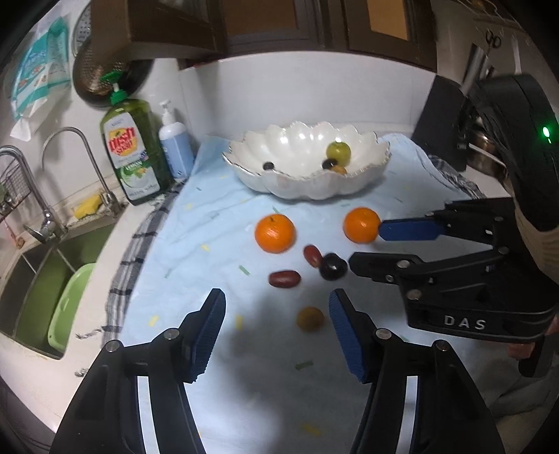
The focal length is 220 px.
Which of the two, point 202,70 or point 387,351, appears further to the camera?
point 202,70

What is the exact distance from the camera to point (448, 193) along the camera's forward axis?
29.9 centimetres

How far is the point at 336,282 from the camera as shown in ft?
0.673

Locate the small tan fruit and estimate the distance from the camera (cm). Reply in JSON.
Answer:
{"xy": [310, 318], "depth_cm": 16.6}

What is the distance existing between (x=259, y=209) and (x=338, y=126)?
1.106ft

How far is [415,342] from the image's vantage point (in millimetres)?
142

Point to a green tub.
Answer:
(66, 311)

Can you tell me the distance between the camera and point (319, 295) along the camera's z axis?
197mm

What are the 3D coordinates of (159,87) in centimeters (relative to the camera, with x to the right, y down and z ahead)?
(-25.7, -32.7, 33.0)

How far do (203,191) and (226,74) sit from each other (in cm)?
26.2

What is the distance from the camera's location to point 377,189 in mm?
320

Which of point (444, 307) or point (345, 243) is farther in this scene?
point (345, 243)

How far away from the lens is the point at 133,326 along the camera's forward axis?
17.9 cm

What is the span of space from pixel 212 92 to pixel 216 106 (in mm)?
37

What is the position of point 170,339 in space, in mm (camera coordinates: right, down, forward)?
(-41, 39, 68)

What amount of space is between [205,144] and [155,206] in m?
0.179

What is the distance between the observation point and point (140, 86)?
31.3 cm

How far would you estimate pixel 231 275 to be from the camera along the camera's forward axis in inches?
8.89

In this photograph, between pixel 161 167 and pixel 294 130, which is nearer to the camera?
pixel 161 167
